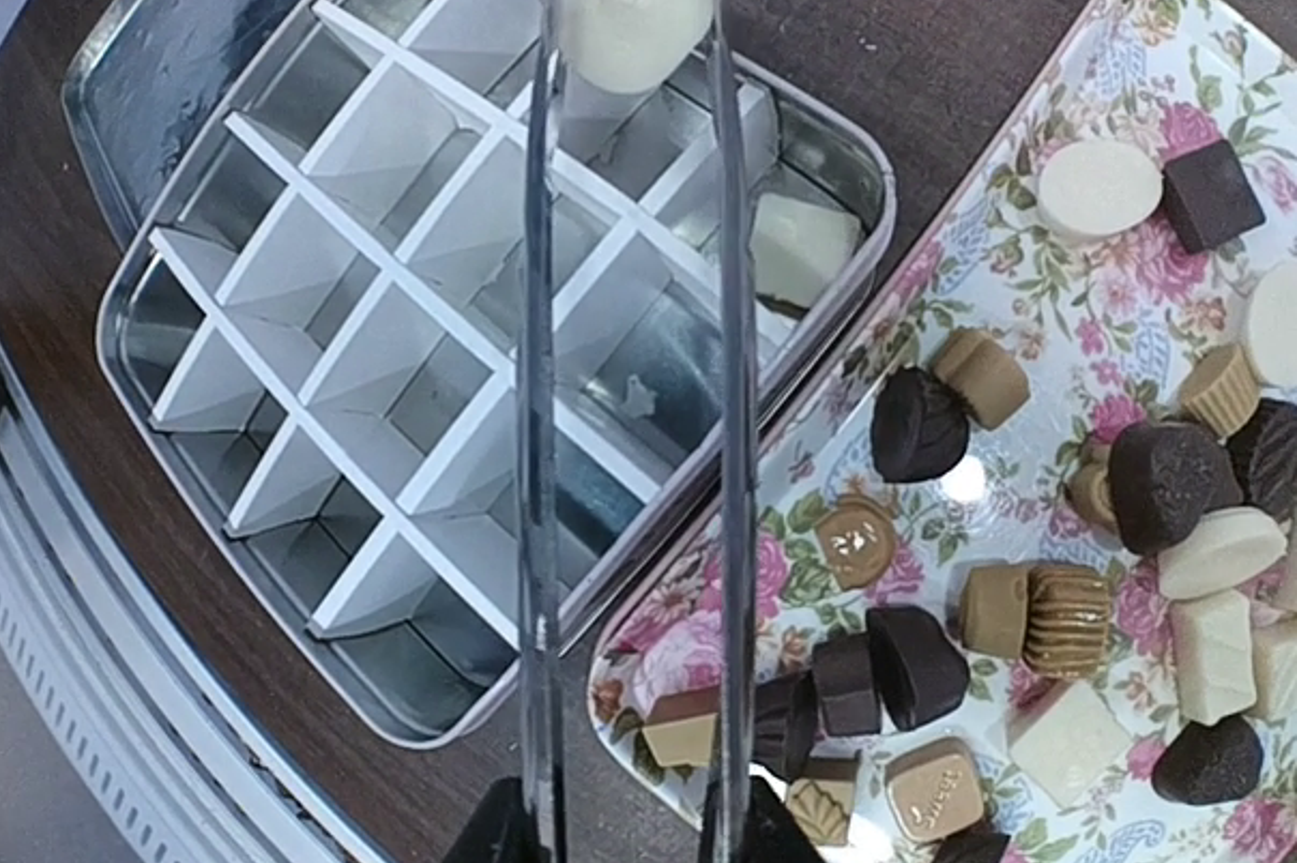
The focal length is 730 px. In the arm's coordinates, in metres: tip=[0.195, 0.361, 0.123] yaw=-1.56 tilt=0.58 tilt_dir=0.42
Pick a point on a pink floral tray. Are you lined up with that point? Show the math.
Pink floral tray: pixel (1160, 67)
Going straight down, the gripper lands at: (728, 654)
Error right in the image ≈ 0.150 m
Error up in the image ≈ 0.167 m
Image right, in the arm's axes = (cos(yaw), sin(yaw)) = (cos(-1.56), sin(-1.56)) = (0.011, -1.000)
Image up, in the arm's axes = (-sin(yaw), cos(yaw)) = (1.000, 0.011)
Move = error right * image right + error up * image up = 0.150 * (0.011, -1.000) + 0.167 * (1.000, 0.011) = (0.169, -0.148) m
New position = tip + move = (0.195, 0.361) + (0.169, -0.148) = (0.364, 0.213) m
Length of the move = sqrt(0.169^2 + (-0.148)^2) = 0.225 m
Lined up (within 0.02 m)? 0.225 >= 0.02, so no
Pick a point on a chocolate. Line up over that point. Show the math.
Chocolate: pixel (922, 432)
Going straight down, the gripper lands at: (728, 654)
Error right in the image ≈ 0.051 m
Error up in the image ≈ 0.056 m
Image right, in the arm's axes = (cos(yaw), sin(yaw)) = (cos(-1.56), sin(-1.56)) = (0.011, -1.000)
Image up, in the arm's axes = (-sin(yaw), cos(yaw)) = (1.000, 0.011)
Move = error right * image right + error up * image up = 0.051 * (0.011, -1.000) + 0.056 * (1.000, 0.011) = (0.057, -0.050) m
New position = tip + move = (0.195, 0.361) + (0.057, -0.050) = (0.252, 0.311) m
Length of the move = sqrt(0.057^2 + (-0.050)^2) = 0.076 m
Lined up before moving (within 0.02 m)? 0.076 >= 0.02, so no
